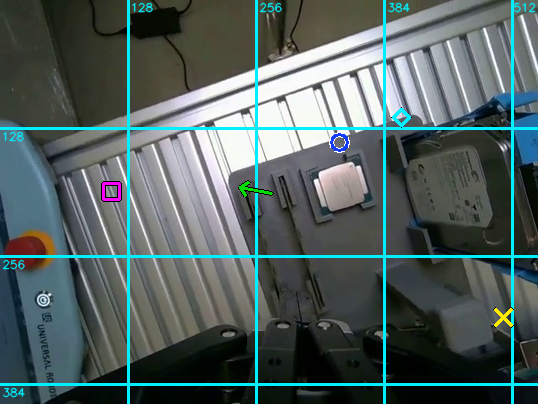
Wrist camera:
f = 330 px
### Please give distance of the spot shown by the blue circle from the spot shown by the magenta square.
My estimate is 0.25 m.

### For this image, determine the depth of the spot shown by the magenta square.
About 0.35 m.

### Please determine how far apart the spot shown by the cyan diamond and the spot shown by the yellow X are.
They're about 0.24 m apart.

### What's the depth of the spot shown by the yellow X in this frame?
0.35 m, roughly.

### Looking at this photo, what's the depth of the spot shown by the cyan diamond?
Its depth is about 0.34 m.

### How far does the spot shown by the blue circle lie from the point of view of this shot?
That's 0.34 m.

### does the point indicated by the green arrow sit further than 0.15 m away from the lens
yes

